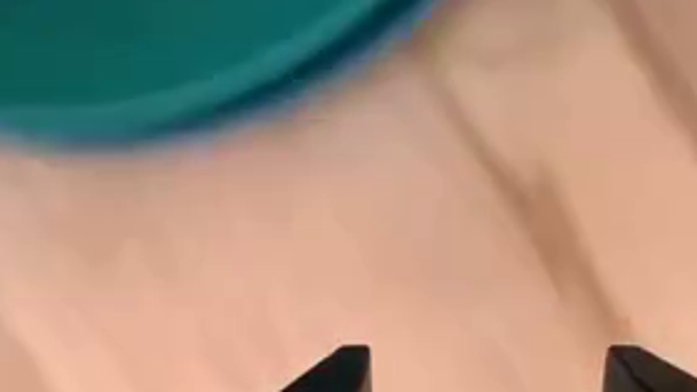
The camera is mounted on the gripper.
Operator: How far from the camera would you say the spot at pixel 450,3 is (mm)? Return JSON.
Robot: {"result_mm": 212}
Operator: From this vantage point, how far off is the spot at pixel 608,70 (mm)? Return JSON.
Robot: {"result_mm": 205}
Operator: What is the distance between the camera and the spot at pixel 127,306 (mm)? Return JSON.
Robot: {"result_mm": 236}
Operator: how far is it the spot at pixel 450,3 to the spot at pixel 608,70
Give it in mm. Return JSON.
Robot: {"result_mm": 45}
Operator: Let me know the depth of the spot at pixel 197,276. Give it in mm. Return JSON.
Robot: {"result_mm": 231}
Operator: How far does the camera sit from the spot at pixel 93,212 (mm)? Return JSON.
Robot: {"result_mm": 237}
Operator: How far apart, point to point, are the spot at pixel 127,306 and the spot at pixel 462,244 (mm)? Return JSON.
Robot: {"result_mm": 98}
